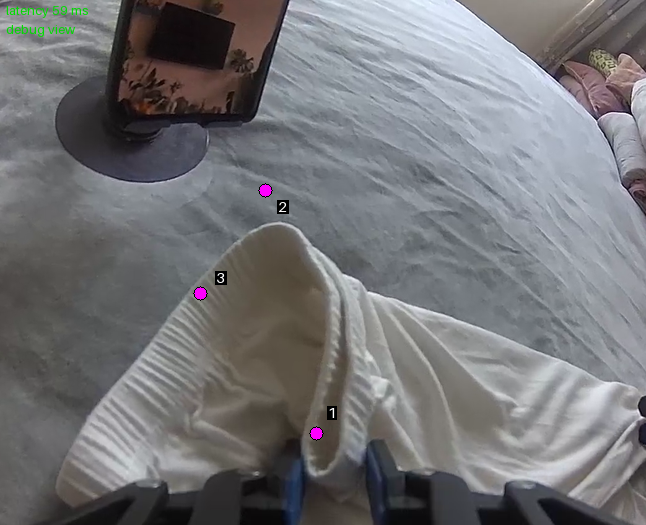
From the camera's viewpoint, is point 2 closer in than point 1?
no
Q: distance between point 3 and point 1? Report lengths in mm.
It's about 65 mm.
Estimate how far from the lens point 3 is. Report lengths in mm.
Roughly 164 mm from the viewpoint.
